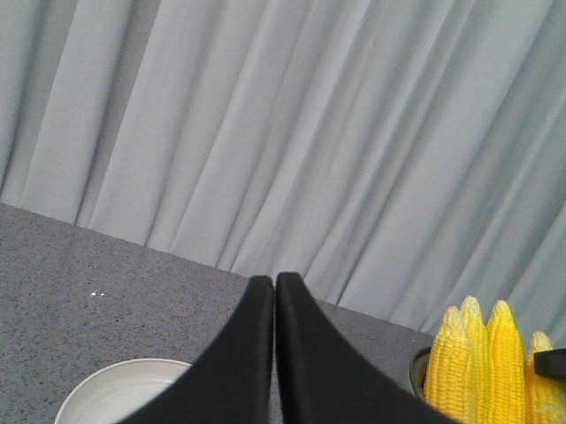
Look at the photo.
(1) Tell me the distance from the viewpoint to the spot at pixel (180, 191). Report lengths in cm. Answer in JSON.
Solution: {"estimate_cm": 75.7}
(2) Quick one: depth of the spot at pixel (302, 17) (cm)? Answer in JSON.
Solution: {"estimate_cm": 68.7}
(3) Of the spot at pixel (28, 128) and the spot at pixel (547, 242), which one is farther from the camera? Answer in JSON.
Solution: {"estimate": "spot at pixel (547, 242)"}
(4) what depth is the spot at pixel (385, 204) at
Report lengths in cm. Answer in JSON.
Solution: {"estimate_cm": 79.8}
(5) How far away does the spot at pixel (485, 257) sit from the point where this was shot (cm)? Answer in JSON.
Solution: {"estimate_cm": 83.3}
(6) What distance separates the spot at pixel (319, 126) from the camera (cm)? Answer in JSON.
Solution: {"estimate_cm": 72.4}
